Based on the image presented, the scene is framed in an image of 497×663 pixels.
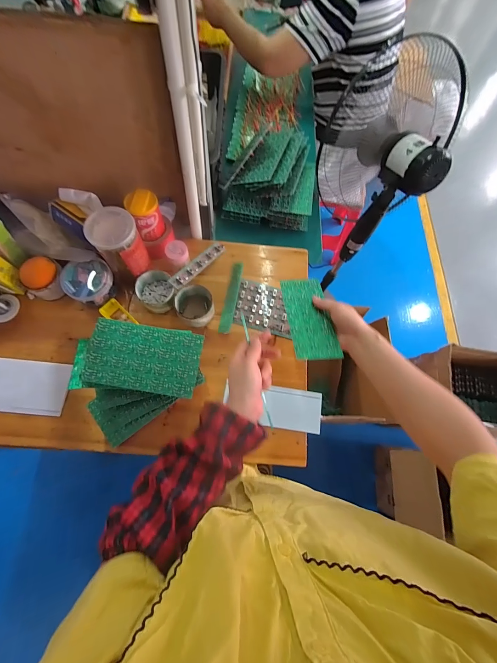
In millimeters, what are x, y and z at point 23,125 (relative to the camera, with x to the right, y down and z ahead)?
(-401, -366, 500)

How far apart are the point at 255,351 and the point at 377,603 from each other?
272 millimetres

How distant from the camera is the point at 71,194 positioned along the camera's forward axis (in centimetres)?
59.7

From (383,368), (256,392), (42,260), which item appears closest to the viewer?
(256,392)

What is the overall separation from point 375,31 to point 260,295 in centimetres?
78.3

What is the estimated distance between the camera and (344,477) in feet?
4.63

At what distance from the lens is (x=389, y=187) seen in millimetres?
730

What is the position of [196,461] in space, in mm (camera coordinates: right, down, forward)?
(-61, 151, 328)

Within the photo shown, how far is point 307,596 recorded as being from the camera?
0.681 ft

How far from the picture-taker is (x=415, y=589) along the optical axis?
0.20m

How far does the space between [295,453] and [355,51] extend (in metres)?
1.04

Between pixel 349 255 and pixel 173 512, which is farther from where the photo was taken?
pixel 349 255

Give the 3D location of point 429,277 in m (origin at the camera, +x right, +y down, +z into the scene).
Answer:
(1.057, -0.318, 1.645)

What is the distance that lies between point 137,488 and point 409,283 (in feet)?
6.13

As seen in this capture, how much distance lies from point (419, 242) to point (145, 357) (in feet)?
5.93

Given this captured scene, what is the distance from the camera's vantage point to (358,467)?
4.445ft

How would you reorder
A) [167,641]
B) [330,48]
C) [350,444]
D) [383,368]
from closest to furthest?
[167,641] → [383,368] → [330,48] → [350,444]

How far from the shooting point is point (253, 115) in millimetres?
860

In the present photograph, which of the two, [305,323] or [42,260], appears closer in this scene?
[305,323]

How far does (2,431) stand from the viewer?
540 millimetres

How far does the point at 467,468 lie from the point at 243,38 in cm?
116.2

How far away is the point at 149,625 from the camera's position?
194mm

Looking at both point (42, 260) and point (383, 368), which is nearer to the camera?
point (383, 368)
